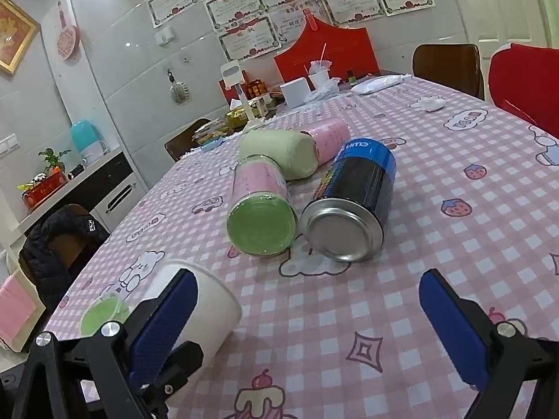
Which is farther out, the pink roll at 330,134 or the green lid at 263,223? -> the pink roll
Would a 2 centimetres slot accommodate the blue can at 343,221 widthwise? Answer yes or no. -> no
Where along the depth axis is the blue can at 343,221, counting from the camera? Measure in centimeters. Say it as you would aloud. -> nineteen centimetres
